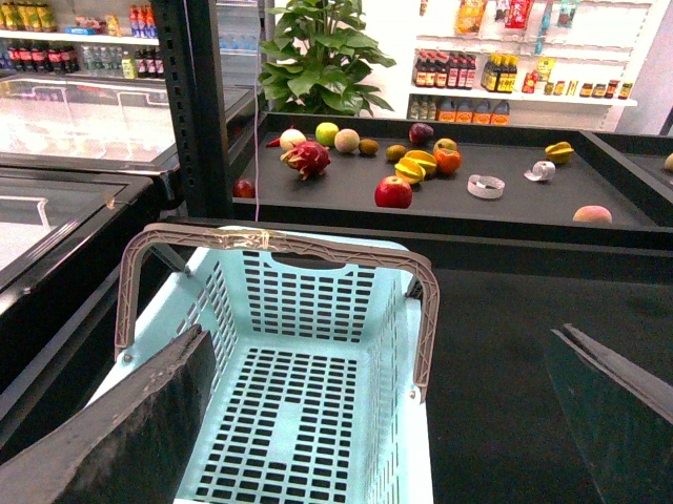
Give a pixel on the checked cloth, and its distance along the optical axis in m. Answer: The camera can't see the checked cloth from here.
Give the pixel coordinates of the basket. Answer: [306, 305]
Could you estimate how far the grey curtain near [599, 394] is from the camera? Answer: No grey curtain in view, so I can't say.
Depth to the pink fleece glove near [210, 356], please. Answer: I don't see a pink fleece glove.
